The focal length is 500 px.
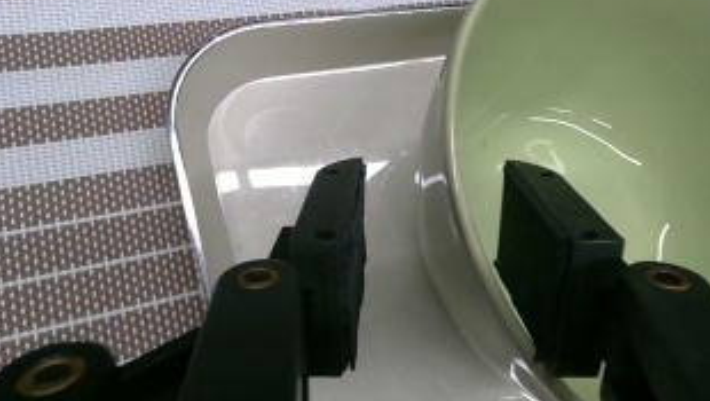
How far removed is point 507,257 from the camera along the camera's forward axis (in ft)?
0.334

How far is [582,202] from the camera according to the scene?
84 millimetres

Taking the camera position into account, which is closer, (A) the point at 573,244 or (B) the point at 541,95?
(A) the point at 573,244

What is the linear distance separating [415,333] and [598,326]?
0.229ft

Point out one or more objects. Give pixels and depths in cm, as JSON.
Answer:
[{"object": "pale green bowl", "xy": [658, 134], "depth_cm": 14.9}, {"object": "small white square plate", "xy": [262, 134], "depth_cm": 14.8}]

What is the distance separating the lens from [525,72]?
0.458 feet

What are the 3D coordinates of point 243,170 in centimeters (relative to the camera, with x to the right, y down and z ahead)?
(-3.1, -0.8, 14.4)

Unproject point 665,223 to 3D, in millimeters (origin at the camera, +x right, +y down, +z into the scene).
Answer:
(100, 7, 152)

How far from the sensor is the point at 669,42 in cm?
13.3

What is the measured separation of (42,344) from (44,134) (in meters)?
0.054

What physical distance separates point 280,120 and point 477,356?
0.090m

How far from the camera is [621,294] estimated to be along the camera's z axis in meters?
0.070

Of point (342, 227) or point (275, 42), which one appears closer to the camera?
point (342, 227)

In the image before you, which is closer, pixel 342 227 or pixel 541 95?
pixel 342 227

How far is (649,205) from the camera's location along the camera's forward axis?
0.505 ft

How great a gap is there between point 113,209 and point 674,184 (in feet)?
0.547

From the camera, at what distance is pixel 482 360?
141 millimetres

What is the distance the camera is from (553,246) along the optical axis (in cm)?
7.7
